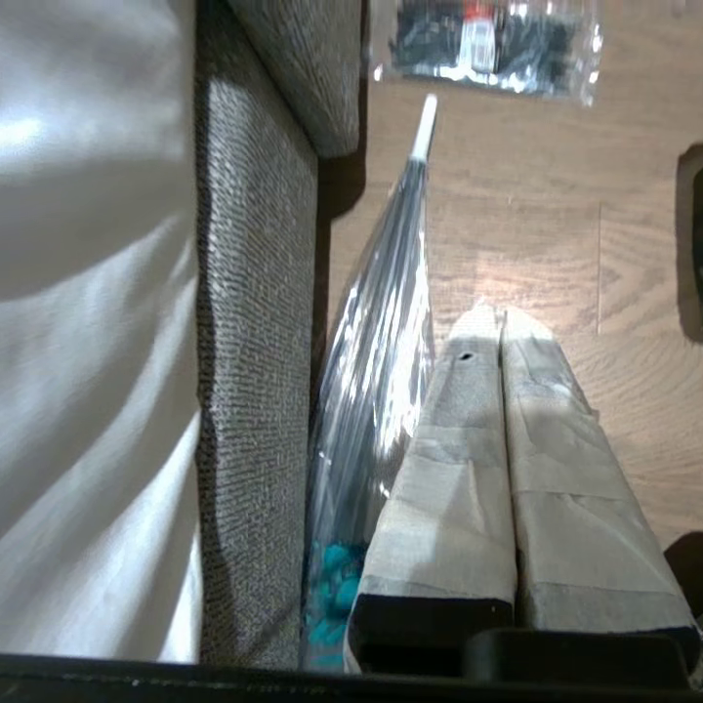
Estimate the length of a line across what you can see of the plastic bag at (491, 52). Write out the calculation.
Actual size: about 22.8 cm
Opposite edges: (371, 52), (599, 52)
Size in pixels = 599 - 371 = 228 px
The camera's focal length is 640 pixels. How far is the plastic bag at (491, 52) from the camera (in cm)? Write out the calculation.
Depth = focal length * actual size / size in pixels = 640 * 22.8 / 228 = 64.0 cm
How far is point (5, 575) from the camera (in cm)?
17.1
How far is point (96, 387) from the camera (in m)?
0.203
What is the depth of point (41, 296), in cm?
18.0
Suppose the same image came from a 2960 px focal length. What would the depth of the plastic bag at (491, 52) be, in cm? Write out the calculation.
Depth = focal length * actual size / size in pixels = 2960 * 22.8 / 228 = 296.0 cm
